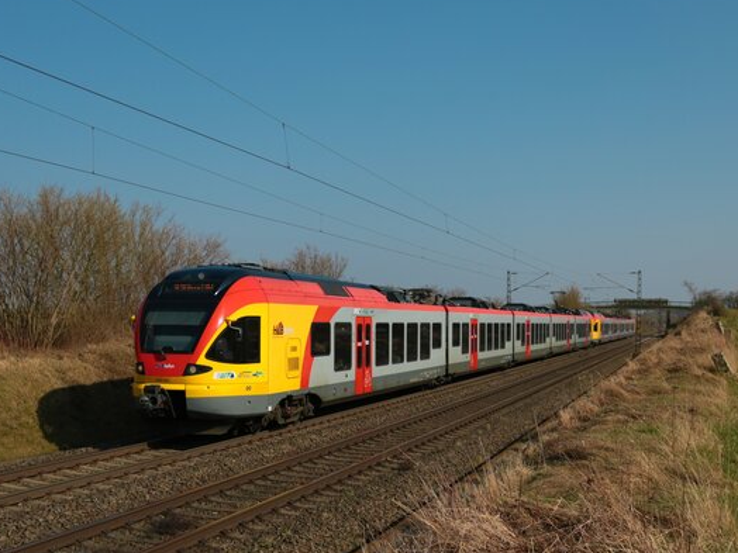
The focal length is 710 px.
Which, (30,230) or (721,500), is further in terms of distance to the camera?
(30,230)

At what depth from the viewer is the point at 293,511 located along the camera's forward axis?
863 cm

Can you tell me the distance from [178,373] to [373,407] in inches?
292

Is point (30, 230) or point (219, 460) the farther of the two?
point (30, 230)

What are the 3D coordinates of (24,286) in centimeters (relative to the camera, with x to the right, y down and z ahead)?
(-1127, 34, 2310)

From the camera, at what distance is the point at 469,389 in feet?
78.2

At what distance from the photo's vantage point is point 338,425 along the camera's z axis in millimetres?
15546

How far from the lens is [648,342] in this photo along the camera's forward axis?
63.5m

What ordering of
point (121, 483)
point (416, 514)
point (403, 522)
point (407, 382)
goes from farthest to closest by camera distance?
1. point (407, 382)
2. point (121, 483)
3. point (403, 522)
4. point (416, 514)

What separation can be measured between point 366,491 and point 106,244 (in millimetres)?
19357

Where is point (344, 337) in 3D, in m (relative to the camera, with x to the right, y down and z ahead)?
(-0.58, 1.44, 16.62)

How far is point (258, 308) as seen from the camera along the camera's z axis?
13449mm

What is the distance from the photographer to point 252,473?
10.4m

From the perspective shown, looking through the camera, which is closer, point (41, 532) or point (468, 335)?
point (41, 532)

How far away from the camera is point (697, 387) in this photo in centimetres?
1727

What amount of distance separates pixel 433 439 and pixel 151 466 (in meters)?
5.48

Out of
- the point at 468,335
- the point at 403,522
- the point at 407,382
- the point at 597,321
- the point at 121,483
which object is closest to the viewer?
the point at 403,522

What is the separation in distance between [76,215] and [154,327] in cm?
1376

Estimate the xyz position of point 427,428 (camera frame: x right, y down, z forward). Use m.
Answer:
(1.26, 3.30, 15.18)

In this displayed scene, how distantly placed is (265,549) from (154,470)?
454cm

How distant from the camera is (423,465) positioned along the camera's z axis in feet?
37.3

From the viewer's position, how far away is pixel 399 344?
65.4 ft

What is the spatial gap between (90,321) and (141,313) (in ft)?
38.3
